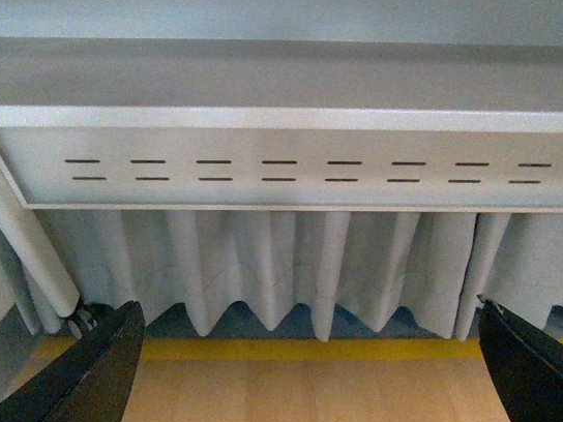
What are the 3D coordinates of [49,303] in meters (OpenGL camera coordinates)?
(-0.421, -0.168, -0.725)

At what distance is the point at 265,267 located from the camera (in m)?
0.750

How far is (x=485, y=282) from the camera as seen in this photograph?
2.507 ft

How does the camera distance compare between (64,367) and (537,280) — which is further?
(537,280)

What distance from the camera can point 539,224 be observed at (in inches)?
27.71

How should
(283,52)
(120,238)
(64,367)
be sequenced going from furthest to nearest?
1. (120,238)
2. (283,52)
3. (64,367)

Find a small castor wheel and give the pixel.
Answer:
(83, 320)

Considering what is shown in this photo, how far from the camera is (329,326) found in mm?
830

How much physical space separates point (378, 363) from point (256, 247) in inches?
12.64

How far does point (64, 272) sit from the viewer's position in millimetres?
700

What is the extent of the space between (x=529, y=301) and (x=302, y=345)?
0.425m

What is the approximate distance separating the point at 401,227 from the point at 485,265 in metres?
0.162

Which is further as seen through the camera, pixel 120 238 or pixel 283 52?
pixel 120 238

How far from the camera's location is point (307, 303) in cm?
82.7

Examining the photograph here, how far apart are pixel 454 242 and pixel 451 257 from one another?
0.099ft

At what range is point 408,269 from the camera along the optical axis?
31.66 inches

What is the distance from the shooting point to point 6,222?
555mm

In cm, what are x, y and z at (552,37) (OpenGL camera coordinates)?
(37.4, 24.0, -58.5)

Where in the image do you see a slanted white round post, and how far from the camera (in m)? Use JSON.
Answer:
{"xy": [22, 233], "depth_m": 0.574}
